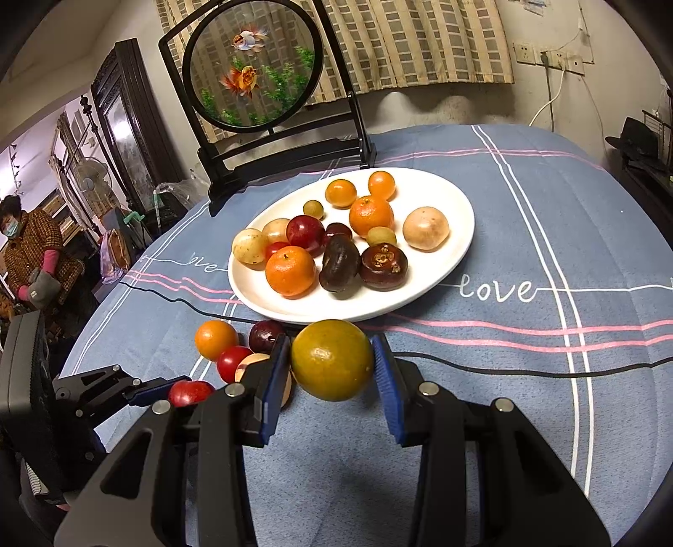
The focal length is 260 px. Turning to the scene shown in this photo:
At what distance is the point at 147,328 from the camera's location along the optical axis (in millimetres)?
276

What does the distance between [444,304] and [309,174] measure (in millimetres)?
398

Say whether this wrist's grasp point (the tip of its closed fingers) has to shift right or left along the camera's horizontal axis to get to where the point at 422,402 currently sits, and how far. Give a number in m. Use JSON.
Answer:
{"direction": "right", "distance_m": 0.028}

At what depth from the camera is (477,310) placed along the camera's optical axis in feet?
0.548

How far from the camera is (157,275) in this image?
369 mm

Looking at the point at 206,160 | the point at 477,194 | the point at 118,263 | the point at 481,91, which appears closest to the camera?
the point at 477,194

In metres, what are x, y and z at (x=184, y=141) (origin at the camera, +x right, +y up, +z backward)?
(-0.923, 0.832, -1.258)

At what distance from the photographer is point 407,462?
0.112 meters

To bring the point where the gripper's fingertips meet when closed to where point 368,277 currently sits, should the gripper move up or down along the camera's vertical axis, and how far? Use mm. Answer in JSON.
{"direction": "up", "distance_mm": 34}

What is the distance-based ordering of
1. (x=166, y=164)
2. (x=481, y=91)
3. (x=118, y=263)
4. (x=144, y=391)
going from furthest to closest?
1. (x=118, y=263)
2. (x=166, y=164)
3. (x=481, y=91)
4. (x=144, y=391)

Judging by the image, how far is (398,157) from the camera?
411 millimetres

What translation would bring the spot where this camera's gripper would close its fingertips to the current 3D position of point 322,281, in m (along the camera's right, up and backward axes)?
(-0.009, 0.032, -0.076)

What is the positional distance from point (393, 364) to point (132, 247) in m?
2.131

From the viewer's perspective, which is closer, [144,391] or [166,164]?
[144,391]

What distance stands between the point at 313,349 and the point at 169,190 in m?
1.286

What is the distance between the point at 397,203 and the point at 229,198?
1.324ft

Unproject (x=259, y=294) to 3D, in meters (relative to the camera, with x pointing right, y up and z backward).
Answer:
(-0.069, -0.018, -0.235)

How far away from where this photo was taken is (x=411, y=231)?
0.222m

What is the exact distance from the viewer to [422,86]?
30.23 inches

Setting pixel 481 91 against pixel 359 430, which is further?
pixel 481 91

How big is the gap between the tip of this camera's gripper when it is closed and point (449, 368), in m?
0.078

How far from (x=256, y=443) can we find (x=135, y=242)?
211.1 centimetres

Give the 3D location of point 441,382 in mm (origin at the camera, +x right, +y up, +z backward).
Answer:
(66, -65, -137)

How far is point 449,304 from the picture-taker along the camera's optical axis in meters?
0.183

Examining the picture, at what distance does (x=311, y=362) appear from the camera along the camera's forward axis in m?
0.106

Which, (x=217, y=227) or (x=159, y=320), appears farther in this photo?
(x=217, y=227)

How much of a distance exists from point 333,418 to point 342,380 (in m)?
0.065
